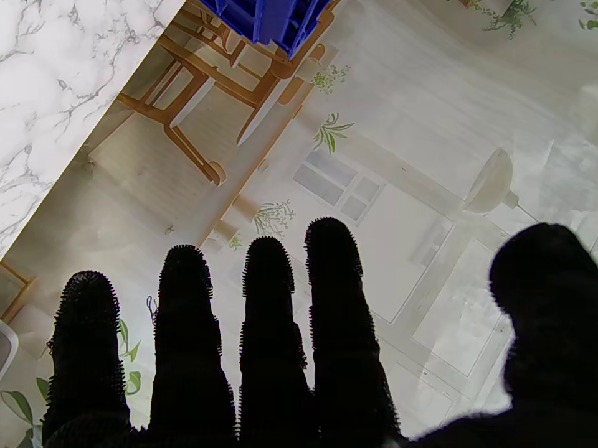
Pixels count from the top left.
<question>What is the depth value of point (118, 25), in cm?</question>
<answer>30.0</answer>
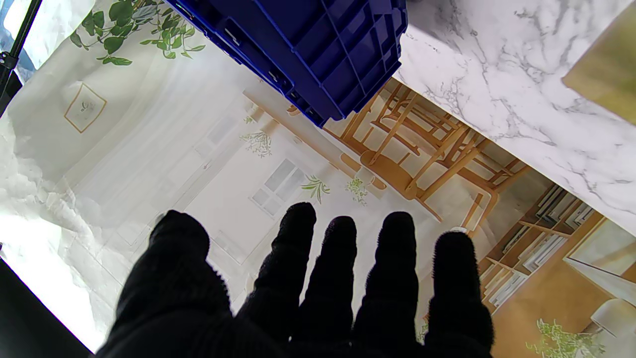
<question>What is the depth value of point (567, 235), in cm?</question>
<answer>62.2</answer>
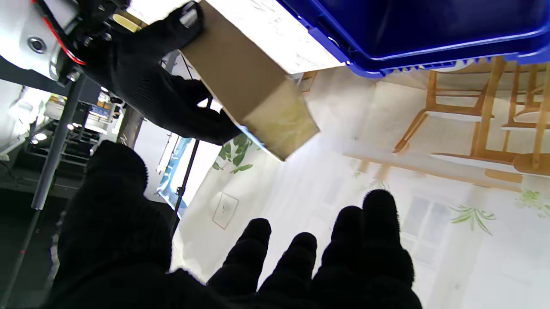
<question>What is the depth value of point (371, 41), in cm?</question>
<answer>29.5</answer>
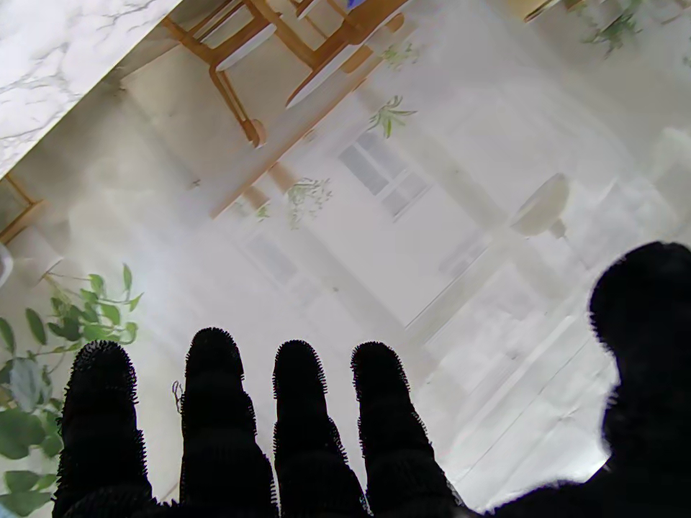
<question>What is the depth value of point (291, 262), in cm?</question>
<answer>67.1</answer>
